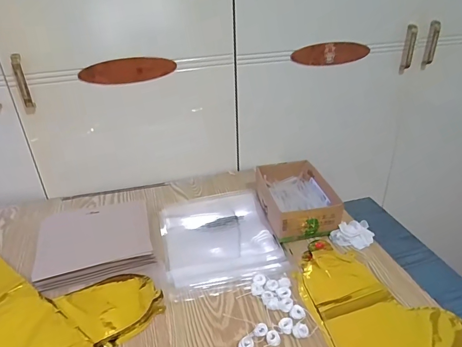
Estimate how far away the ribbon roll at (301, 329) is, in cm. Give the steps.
Endpoints: (292, 330), (309, 330)
True span ≈ 2.4 cm
Apparent span = 309 − 292 = 17 px
Focal length ≈ 360 px
Distance from the camera = focal length × true span ÷ apparent span = 360 × 2.4 ÷ 17 = 50.8 cm
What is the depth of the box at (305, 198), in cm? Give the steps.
Endpoints: (260, 202), (343, 202)
True span ≈ 17.0 cm
Apparent span = 343 − 260 = 83 px
Distance from the camera = focal length × true span ÷ apparent span = 360 × 17.0 ÷ 83 = 73.7 cm
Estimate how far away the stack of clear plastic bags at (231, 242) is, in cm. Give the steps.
Endpoints: (166, 277), (282, 248)
True span ≈ 22.4 cm
Apparent span = √((282 − 166)² + (277 − 248)²) = 120 px
Distance from the camera = focal length × true span ÷ apparent span = 360 × 22.4 ÷ 120 = 67.2 cm
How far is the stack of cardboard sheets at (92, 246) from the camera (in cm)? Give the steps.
Endpoints: (31, 276), (153, 248)
True span ≈ 23.1 cm
Apparent span = √((153 − 31)² + (276 − 248)²) = 125 px
Distance from the camera = focal length × true span ÷ apparent span = 360 × 23.1 ÷ 125 = 66.5 cm
